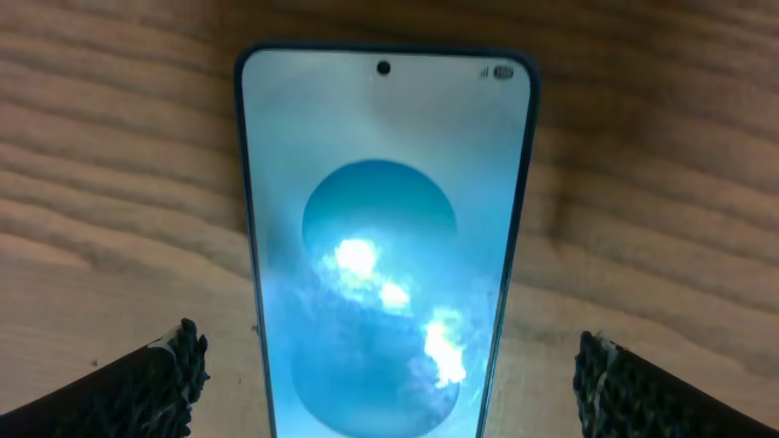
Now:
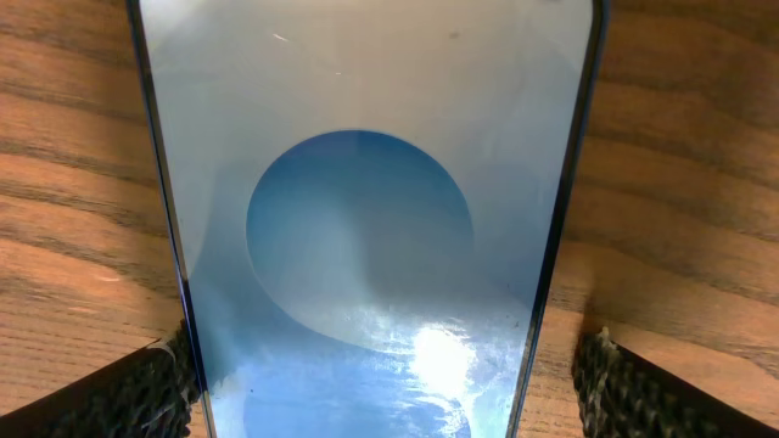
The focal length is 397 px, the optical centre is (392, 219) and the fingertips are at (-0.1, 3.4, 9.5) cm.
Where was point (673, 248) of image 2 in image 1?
[603, 241]
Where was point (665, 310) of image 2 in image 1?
[603, 288]
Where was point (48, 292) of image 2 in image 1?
[154, 272]
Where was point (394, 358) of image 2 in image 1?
[403, 321]
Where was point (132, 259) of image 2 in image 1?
[217, 248]
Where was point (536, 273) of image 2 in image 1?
[504, 258]
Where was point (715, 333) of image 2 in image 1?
[641, 305]
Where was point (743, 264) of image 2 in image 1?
[654, 253]
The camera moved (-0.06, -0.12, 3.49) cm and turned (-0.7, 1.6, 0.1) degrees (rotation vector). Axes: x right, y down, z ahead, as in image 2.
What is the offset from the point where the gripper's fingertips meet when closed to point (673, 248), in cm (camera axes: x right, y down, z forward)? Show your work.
In image 1: (603, 241)
Lens distortion: small
Corrected for the turn = (603, 241) rotated by (0.7, -1.6, -0.1) degrees = (589, 236)
Parallax in x = 589 − 673 = -84 px
Pixels from centre = 589 − 392 = 197 px
Depth = (focal length × move right − pixels from centre × move ahead) / parallax = (397 × (-0.06) − 197 × 3.49) / (-84) = (-23.82 − 687.53) / (-84) = -711.35 / (-84) = 8.5 cm
Right of the camera = (x − centre x) × depth / focal length = (673 − 392) × 8.5 / 397 = 6.0 cm
Down from the camera = (y − centre y) × depth / focal length = (248 − 219) × 8.5 / 397 = 0.6 cm
Offset = (right, down, depth) − fingertips = (6.0, 0.6, 8.5) − (-0.1, 3.4, 9.5) = (6.1, -2.8, -1.0) cm
Between the fingers? no
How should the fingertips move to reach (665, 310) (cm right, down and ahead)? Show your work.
In image 1: (603, 288)
Lens distortion: small
Corrected for the turn = (603, 288) rotated by (0.7, -1.6, -0.1) degrees = (589, 282)
Parallax in x = 589 − 665 = -76 px
Pixels from centre = 589 − 392 = 197 px
Depth = (focal length × move right − pixels from centre × move ahead) / parallax = (397 × (-0.06) − 197 × 3.49) / (-76) = (-23.82 − 687.53) / (-76) = -711.35 / (-76) = 9.4 cm
Right of the camera = (x − centre x) × depth / focal length = (665 − 392) × 9.4 / 397 = 6.5 cm
Down from the camera = (y − centre y) × depth / focal length = (310 − 219) × 9.4 / 397 = 2.2 cm
Offset = (right, down, depth) − fingertips = (6.5, 2.2, 9.4) − (-0.1, 3.4, 9.5) = (6.6, -1.2, -0.1) cm
Between the fingers? no
